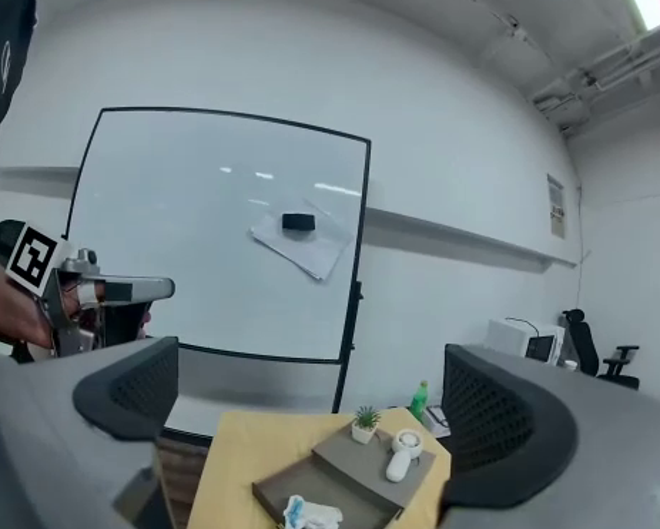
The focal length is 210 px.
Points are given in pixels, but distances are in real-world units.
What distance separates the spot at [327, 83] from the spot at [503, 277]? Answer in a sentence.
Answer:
Measured in 3D, the distance from the spot at [327, 83] to the spot at [503, 277] is 182.5 cm.
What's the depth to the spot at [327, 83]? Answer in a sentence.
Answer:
From the lens, the spot at [327, 83] is about 91.8 cm away.
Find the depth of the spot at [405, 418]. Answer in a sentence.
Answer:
The distance from the camera to the spot at [405, 418] is 61.0 cm.
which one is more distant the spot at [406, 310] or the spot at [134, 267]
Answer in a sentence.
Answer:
Of the pair the spot at [406, 310] and the spot at [134, 267], the one farther out is the spot at [406, 310].
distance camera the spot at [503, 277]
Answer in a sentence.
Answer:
Along the camera's viewing axis, the spot at [503, 277] is 147.0 cm out.
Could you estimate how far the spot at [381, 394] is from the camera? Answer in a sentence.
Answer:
Looking through the camera, the spot at [381, 394] is about 122.9 cm away.
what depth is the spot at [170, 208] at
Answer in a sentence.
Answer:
The distance between the lens and the spot at [170, 208] is 62.2 cm.
